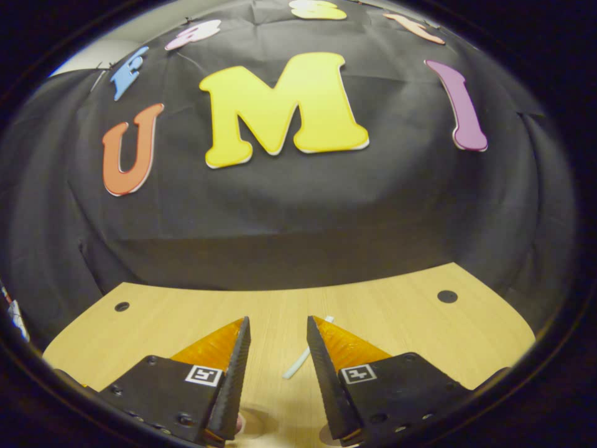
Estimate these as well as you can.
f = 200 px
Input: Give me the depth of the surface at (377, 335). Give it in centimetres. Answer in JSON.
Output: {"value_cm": 29.6}
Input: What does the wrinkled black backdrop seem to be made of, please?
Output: It seems to be made of fabric.
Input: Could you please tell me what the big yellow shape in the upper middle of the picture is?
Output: It is a yellow letter M.
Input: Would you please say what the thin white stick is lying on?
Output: The thin white stick is lying on the light wood-coloured tabletop.
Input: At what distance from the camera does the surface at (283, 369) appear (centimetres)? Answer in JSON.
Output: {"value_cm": 23.9}
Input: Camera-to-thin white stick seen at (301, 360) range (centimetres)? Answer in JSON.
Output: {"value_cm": 25.6}
